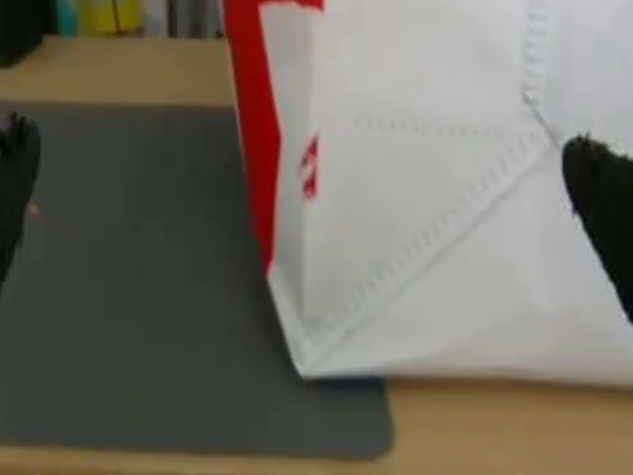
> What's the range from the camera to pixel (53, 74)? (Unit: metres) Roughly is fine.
Pixel (53, 74) sits about 0.69 metres away.
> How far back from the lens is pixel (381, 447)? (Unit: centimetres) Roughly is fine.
That's 30 centimetres.
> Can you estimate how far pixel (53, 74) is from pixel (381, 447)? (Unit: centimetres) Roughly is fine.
Straight line: 56 centimetres.
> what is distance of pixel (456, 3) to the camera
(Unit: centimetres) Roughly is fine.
It's 26 centimetres away.
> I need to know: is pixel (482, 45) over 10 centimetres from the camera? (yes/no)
yes
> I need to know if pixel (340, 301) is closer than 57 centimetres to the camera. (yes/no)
yes
